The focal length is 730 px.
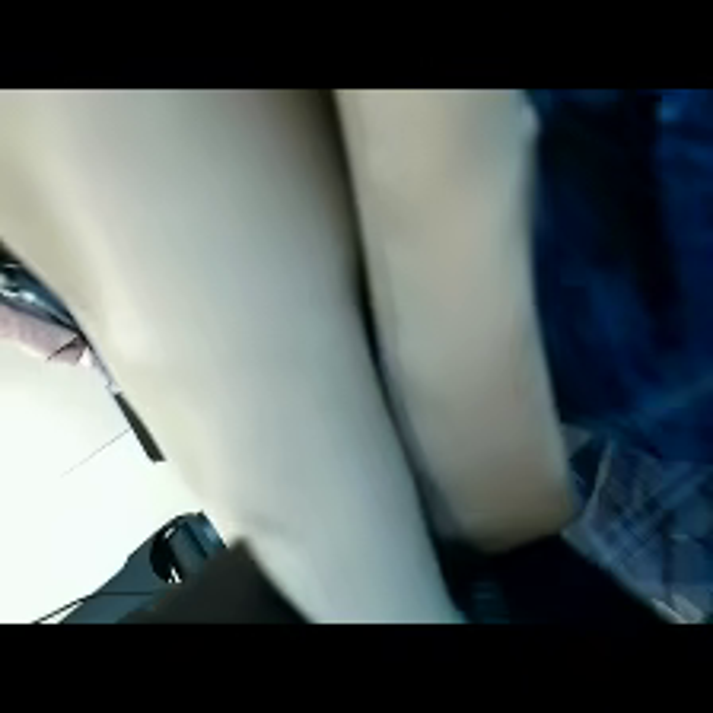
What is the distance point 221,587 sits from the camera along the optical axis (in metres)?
0.107
